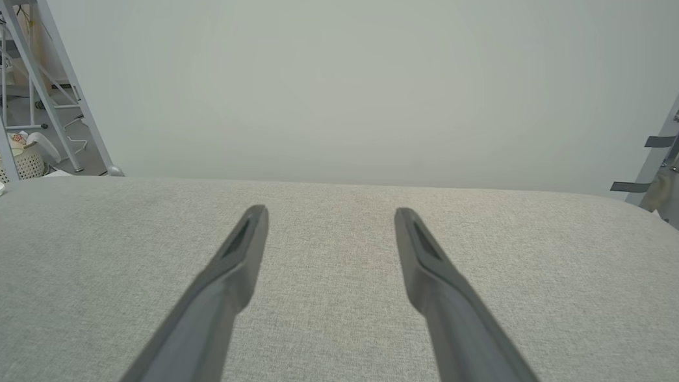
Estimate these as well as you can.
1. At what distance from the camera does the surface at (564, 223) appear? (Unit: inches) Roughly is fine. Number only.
15
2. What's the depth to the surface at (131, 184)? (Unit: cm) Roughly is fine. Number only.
45
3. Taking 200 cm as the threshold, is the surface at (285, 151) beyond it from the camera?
nope
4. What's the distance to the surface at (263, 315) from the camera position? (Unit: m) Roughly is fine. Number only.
0.25
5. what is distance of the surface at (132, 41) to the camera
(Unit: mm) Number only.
570
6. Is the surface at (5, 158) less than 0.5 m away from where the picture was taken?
nope
